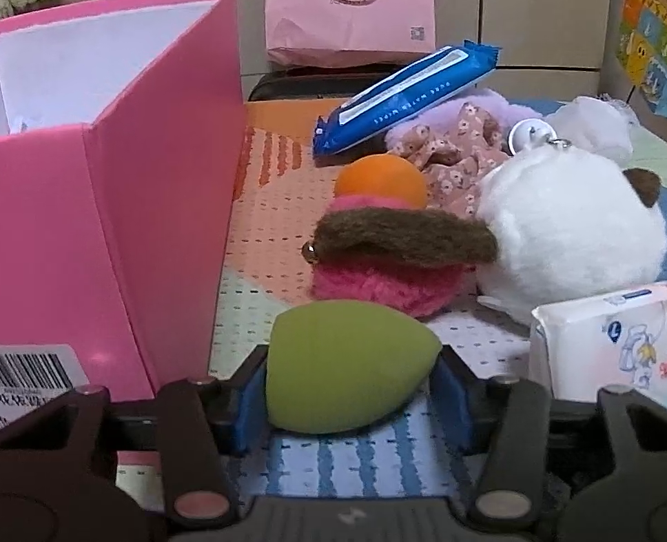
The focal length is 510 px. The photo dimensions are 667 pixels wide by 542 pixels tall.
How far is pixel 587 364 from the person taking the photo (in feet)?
0.465

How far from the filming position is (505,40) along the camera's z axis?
104.3 centimetres

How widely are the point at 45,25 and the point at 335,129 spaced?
23.6 centimetres

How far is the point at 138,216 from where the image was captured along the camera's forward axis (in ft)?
0.376

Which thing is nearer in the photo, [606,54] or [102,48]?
[102,48]

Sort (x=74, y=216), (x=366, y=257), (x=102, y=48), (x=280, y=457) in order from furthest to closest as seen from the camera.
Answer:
(x=102, y=48), (x=366, y=257), (x=280, y=457), (x=74, y=216)

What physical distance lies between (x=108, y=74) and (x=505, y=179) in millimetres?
300

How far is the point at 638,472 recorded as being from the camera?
6.2 cm

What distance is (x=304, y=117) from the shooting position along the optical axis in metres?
0.397

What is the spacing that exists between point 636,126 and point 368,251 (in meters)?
0.365

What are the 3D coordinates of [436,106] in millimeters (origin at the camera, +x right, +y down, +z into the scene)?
(63, -100, 299)

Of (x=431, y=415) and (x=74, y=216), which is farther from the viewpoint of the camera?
(x=431, y=415)

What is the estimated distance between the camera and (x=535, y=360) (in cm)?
15.4

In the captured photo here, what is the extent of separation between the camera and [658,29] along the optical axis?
709 mm

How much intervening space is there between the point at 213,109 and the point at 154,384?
0.464 feet

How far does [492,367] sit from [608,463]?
0.114 metres

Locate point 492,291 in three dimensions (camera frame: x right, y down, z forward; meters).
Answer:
(0.060, 0.008, 0.189)

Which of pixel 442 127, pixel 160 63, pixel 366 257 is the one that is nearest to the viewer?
pixel 160 63

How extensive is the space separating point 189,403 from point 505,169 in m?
0.142

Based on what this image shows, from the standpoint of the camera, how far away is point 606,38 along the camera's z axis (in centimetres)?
104.7

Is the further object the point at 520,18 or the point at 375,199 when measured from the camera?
the point at 520,18

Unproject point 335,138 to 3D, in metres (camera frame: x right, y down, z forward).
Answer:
(0.001, -0.081, 0.308)

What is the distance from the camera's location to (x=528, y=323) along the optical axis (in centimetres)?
18.9
